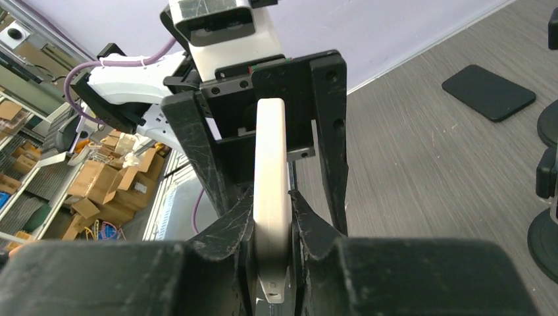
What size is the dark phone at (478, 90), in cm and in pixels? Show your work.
Physical size ~ 14.3 cm
Opposite edges: (451, 77), (520, 110)
Size in pixels = sqrt((520 - 451)**2 + (110 - 77)**2) = 76 px
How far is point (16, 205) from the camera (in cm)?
288.3
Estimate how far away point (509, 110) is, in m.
0.454
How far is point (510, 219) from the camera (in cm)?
38.0
